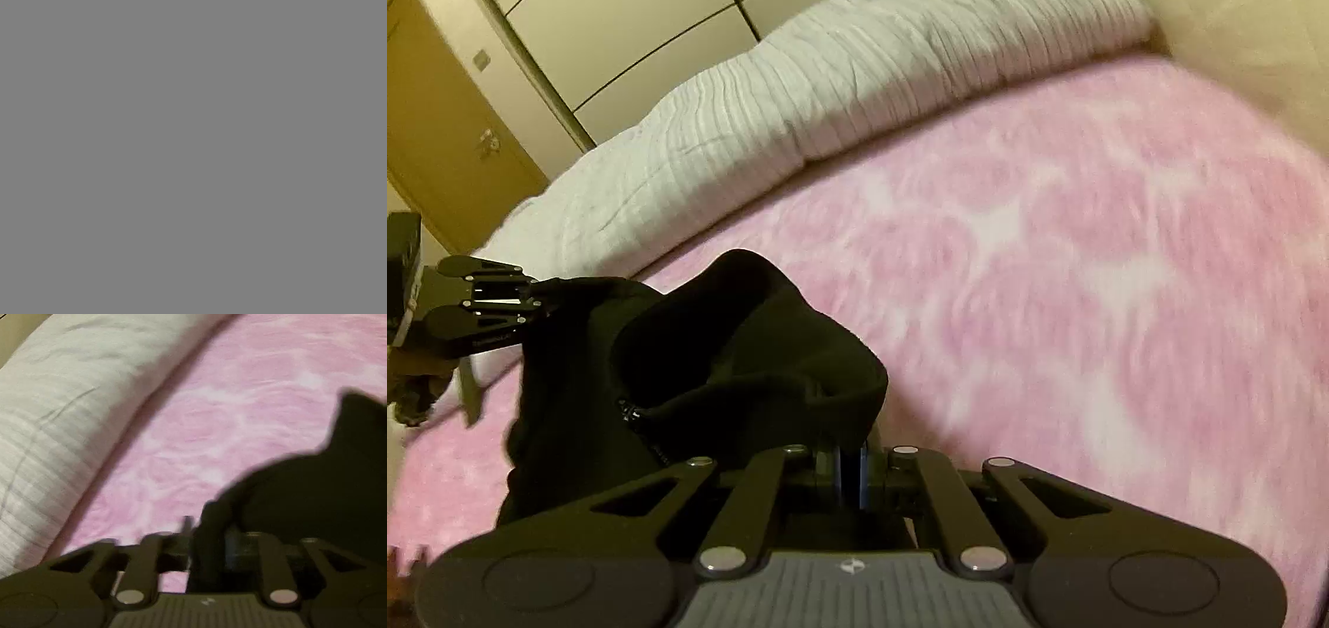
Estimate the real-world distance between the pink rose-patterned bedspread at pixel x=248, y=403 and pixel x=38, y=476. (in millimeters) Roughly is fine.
Approximately 319 millimetres.
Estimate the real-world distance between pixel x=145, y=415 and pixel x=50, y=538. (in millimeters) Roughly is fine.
Approximately 249 millimetres.
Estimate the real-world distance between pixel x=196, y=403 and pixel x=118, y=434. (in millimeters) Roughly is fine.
Approximately 135 millimetres.
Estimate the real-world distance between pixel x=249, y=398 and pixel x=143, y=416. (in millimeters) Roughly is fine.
Approximately 178 millimetres.
